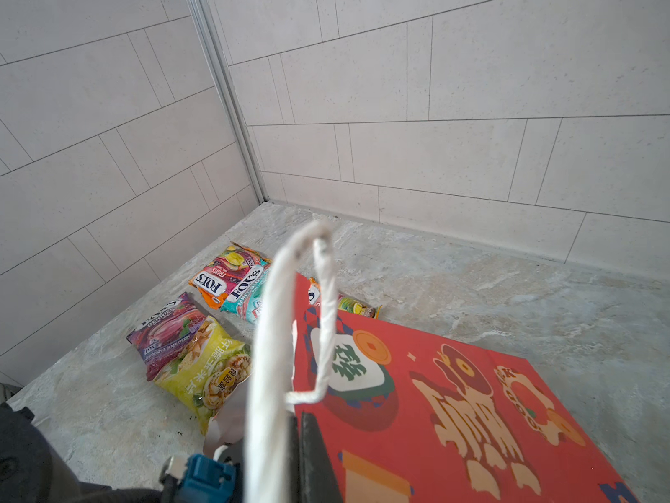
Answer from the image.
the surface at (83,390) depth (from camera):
0.427m
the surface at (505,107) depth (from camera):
0.452m
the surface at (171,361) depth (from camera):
0.413m
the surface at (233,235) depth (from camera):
0.726m
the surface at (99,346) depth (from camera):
0.497m
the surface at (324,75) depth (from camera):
0.574m
